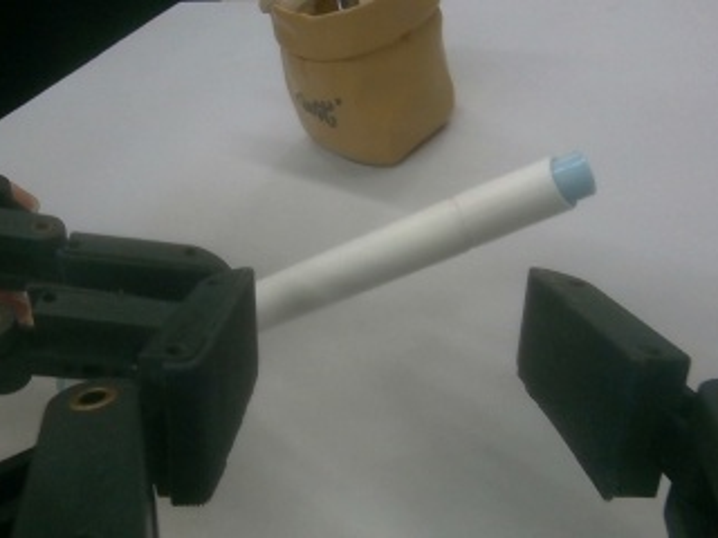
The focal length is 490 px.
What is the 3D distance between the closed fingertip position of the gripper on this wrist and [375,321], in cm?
7.1

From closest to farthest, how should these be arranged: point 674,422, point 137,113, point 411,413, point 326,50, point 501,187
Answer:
point 674,422 → point 501,187 → point 411,413 → point 326,50 → point 137,113

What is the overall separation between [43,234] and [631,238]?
18.6 centimetres

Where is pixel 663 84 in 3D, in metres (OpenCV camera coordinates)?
(0.143, -0.087, 0.232)

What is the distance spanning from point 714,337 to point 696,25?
196 mm

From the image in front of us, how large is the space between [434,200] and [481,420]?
0.103 meters

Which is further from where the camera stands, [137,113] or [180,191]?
[137,113]

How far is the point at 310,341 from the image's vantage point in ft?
0.603

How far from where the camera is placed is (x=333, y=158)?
261mm

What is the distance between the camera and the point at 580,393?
0.237ft

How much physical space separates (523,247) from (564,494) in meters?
0.090

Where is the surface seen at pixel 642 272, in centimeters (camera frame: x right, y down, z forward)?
(9.6, 0.1, 16.7)

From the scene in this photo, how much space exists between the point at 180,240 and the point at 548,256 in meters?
0.174

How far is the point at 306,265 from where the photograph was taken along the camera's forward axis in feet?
0.399

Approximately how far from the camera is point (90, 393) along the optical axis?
0.065 meters

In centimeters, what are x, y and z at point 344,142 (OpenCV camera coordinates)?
(-0.7, -6.2, 23.8)

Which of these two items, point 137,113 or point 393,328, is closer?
point 393,328

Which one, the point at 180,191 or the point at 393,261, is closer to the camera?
the point at 393,261

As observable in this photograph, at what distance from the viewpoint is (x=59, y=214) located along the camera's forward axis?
11.73 inches

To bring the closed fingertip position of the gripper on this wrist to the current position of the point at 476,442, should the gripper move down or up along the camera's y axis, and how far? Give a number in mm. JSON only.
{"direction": "down", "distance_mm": 44}

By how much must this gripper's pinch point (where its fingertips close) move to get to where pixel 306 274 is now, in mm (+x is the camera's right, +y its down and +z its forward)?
(-19, -5, 8)

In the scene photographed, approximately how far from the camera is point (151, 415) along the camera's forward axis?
2.54 inches

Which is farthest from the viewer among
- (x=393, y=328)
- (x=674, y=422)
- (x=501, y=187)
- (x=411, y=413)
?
(x=393, y=328)

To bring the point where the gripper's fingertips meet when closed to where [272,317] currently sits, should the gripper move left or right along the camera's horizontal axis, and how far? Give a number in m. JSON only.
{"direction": "left", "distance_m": 0.028}

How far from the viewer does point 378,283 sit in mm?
118

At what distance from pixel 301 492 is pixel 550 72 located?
0.239 m

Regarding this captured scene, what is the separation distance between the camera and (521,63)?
0.902 feet
